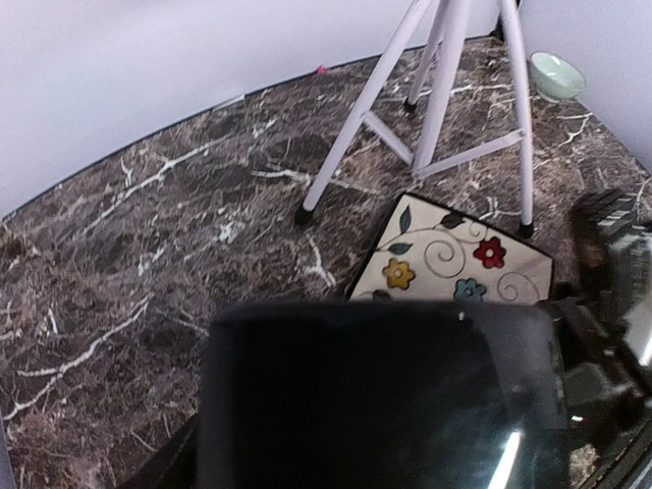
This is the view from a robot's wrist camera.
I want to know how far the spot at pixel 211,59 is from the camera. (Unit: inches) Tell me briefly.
The estimated depth of the spot at pixel 211,59 from the camera is 18.9 inches.
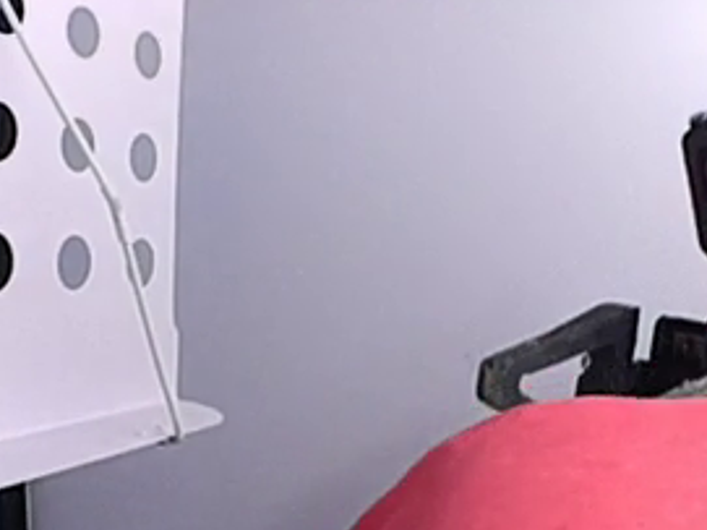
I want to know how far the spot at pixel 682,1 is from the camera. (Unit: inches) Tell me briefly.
The estimated depth of the spot at pixel 682,1 from the camera is 26.2 inches.
